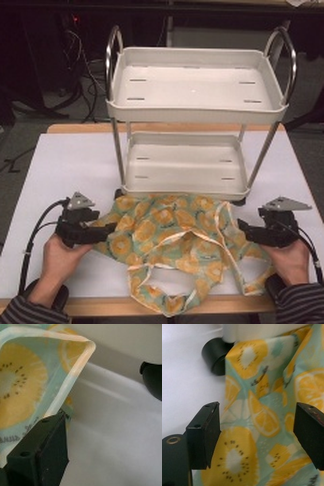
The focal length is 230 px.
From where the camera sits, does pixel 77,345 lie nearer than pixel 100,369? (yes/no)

yes

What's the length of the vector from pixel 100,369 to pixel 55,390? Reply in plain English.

Taking depth into account, pixel 100,369 and pixel 55,390 are 7.1 centimetres apart.

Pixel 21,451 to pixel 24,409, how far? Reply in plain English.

As the crow flies, pixel 21,451 to pixel 24,409 is 5.9 centimetres.

